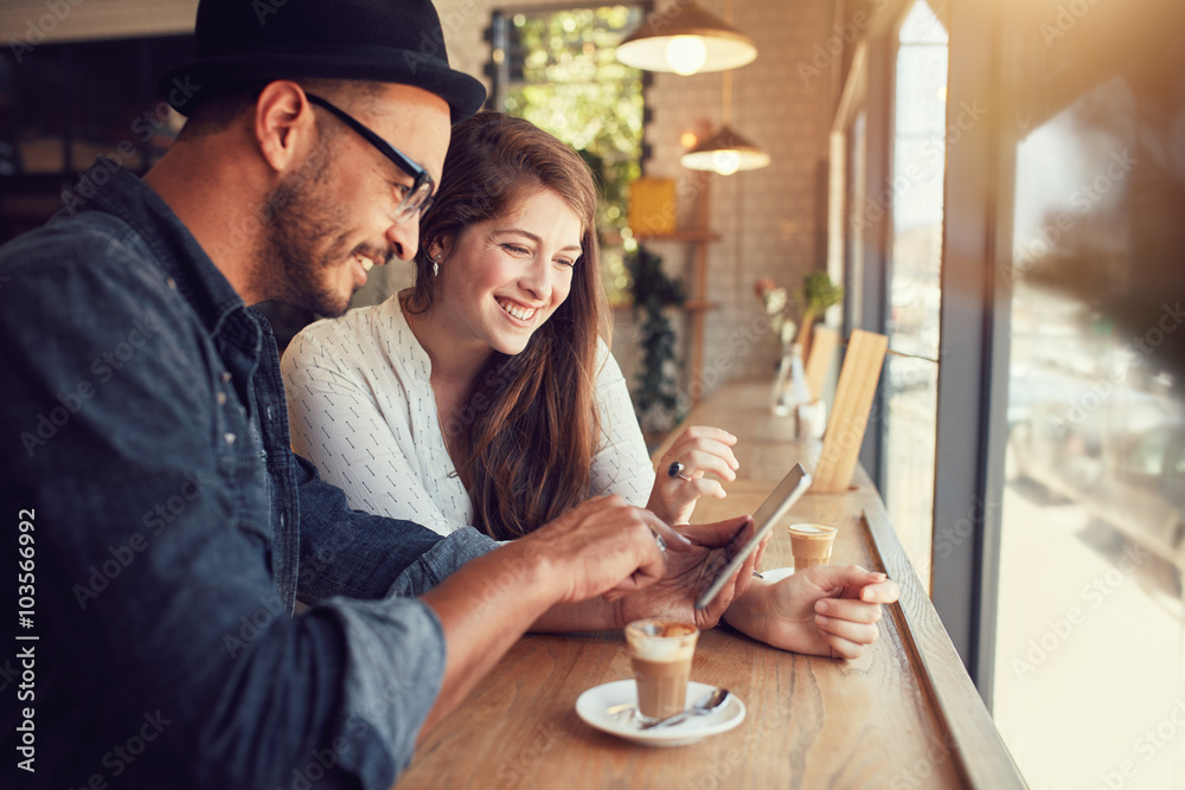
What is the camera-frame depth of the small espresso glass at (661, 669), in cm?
95.1
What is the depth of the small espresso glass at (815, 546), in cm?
147.1
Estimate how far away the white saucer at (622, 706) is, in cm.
96.2
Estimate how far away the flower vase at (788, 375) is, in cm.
402.7
